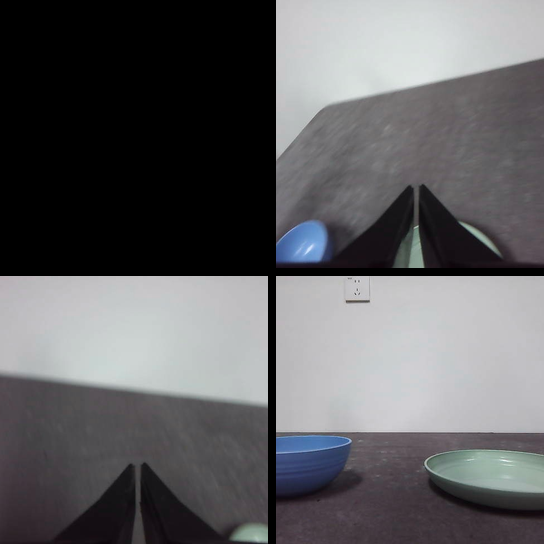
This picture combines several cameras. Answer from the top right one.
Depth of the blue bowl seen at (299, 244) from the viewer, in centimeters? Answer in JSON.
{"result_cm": 50.0}
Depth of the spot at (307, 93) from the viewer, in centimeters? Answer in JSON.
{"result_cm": 103.5}
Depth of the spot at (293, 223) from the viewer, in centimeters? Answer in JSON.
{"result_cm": 60.0}
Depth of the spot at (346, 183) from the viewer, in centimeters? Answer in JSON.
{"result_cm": 62.0}
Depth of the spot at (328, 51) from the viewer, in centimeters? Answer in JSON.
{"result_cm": 85.2}
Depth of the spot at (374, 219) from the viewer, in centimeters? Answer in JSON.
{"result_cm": 50.0}
